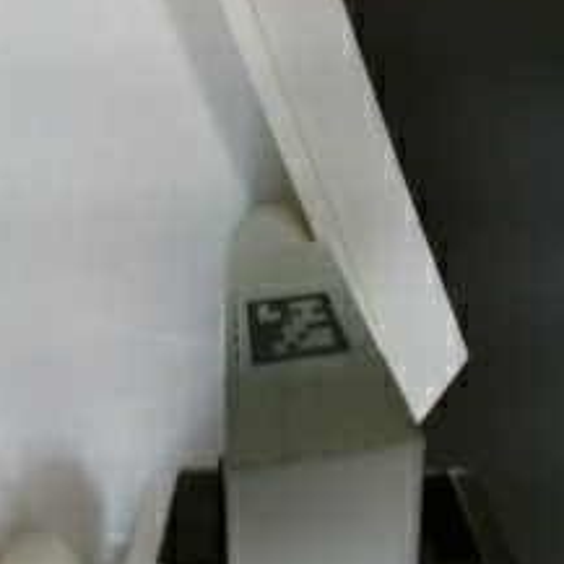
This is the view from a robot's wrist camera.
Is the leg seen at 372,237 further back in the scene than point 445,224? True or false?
False
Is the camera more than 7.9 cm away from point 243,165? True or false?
True
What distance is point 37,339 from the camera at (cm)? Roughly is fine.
Around 15 cm
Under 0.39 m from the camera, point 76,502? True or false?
True
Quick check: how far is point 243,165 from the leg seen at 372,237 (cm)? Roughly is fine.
Around 5 cm
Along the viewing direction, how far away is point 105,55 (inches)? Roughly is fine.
Around 5 in
